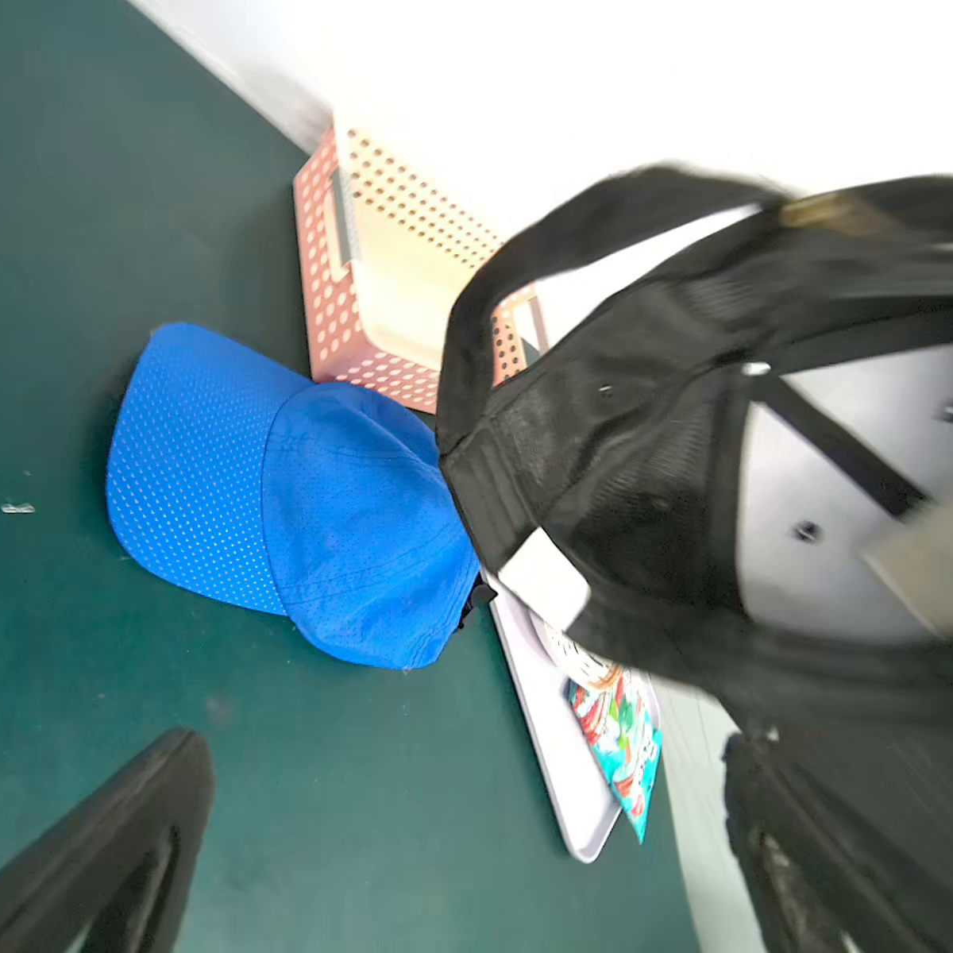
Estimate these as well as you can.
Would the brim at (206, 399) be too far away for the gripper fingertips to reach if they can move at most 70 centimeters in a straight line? no
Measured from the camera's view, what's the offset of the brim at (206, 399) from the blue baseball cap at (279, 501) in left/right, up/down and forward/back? 3.9 centimeters to the left, then 5.8 centimeters up, then 1.2 centimeters back
